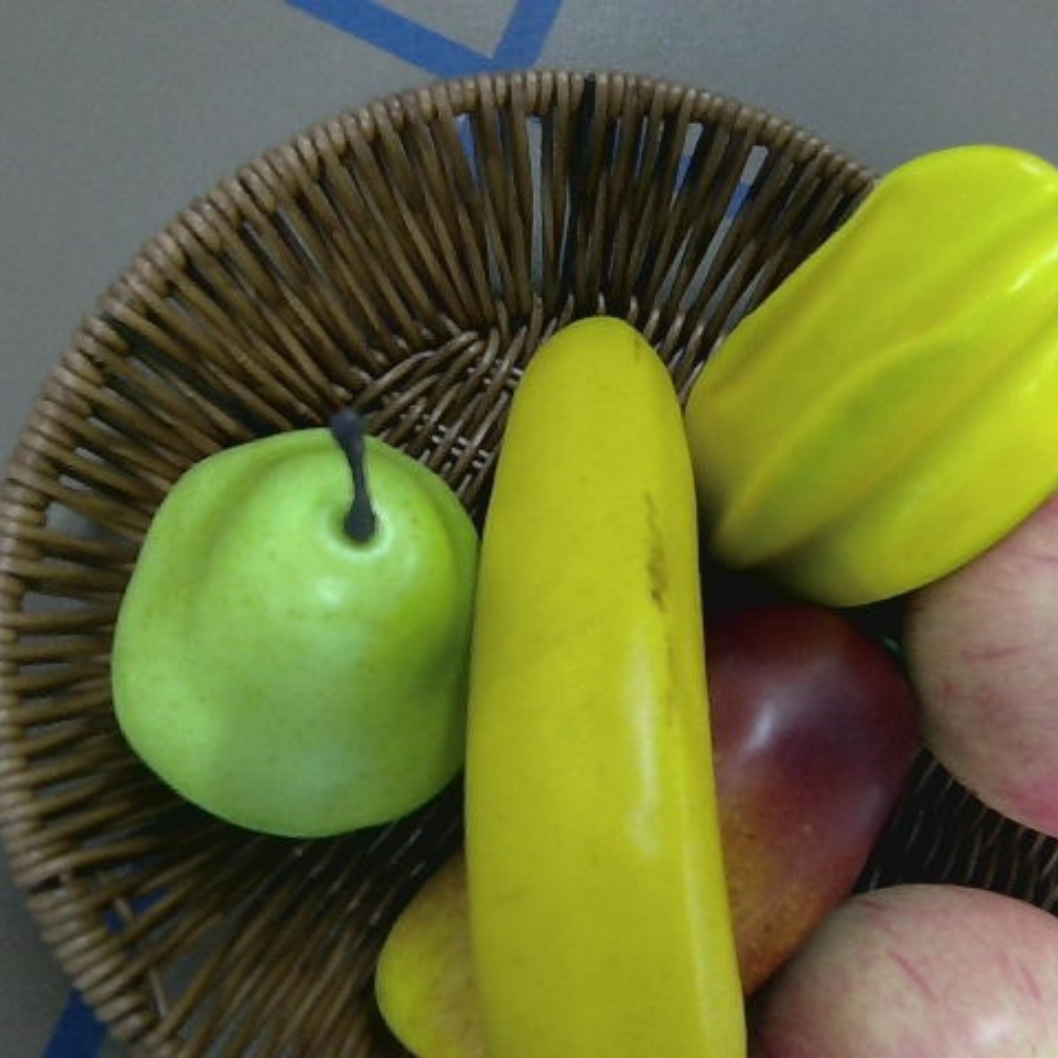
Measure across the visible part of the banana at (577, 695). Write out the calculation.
True span ≈ 3.7 cm
Opposite edges: (469, 706), (704, 683)
Span in pixels = sqrt((704 - 469)^2 + (706 - 683)^2) = 236 px
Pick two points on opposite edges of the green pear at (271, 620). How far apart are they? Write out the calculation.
True span ≈ 6.0 cm
Opposite edges: (121, 609), (468, 635)
Span in pixels = sqrt((468 - 121)^2 + (635 - 609)^2) = 348 px
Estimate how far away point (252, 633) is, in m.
0.15
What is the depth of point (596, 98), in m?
0.21
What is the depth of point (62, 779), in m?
0.19
